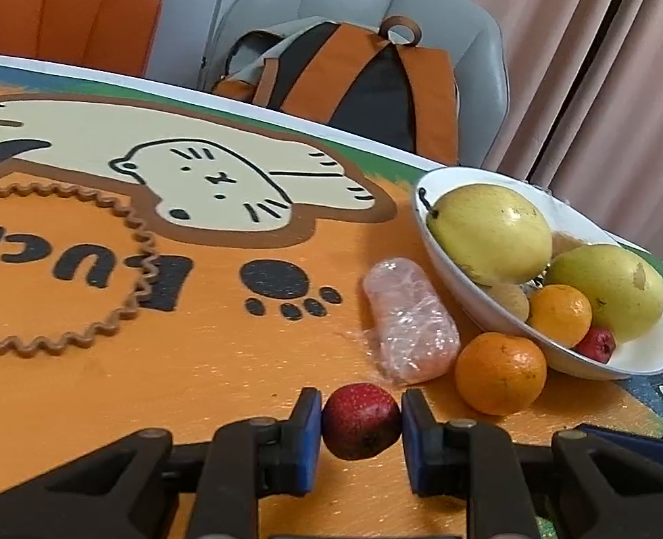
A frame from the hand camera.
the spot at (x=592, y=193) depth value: 161 centimetres
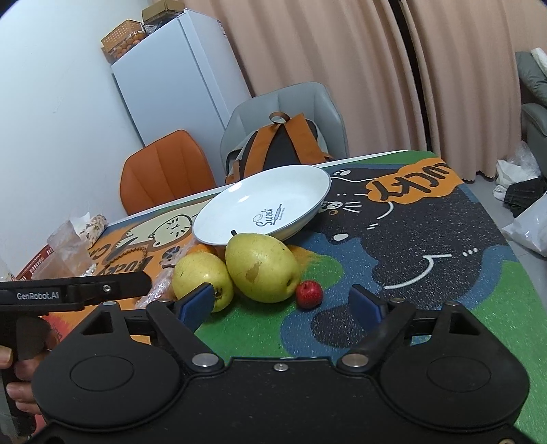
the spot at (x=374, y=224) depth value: 29 centimetres
